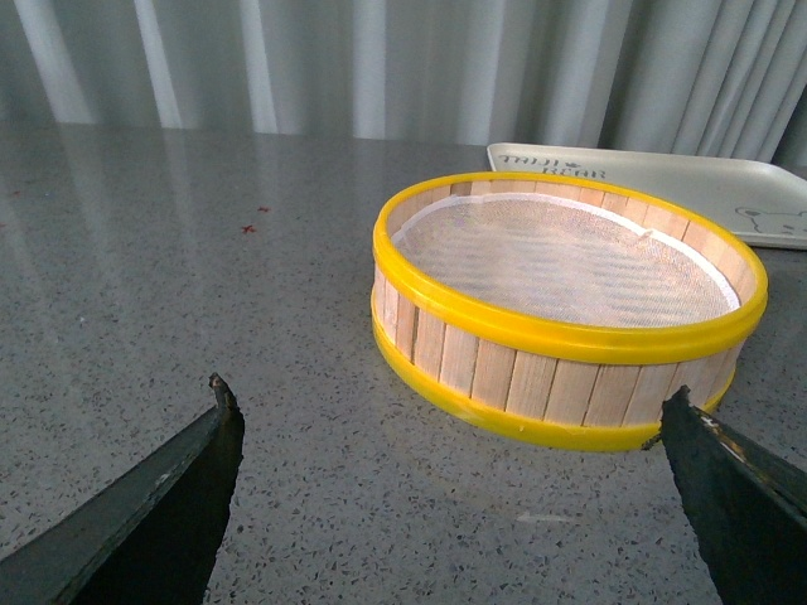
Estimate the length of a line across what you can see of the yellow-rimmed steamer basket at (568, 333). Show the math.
True size ≈ 18.2 cm
Edges: (374, 267), (738, 354)
Apparent size = √((738 - 374)² + (354 - 267)²) = 374 px
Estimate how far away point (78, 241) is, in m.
0.406
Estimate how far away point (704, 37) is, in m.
0.619
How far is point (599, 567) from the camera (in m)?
0.186
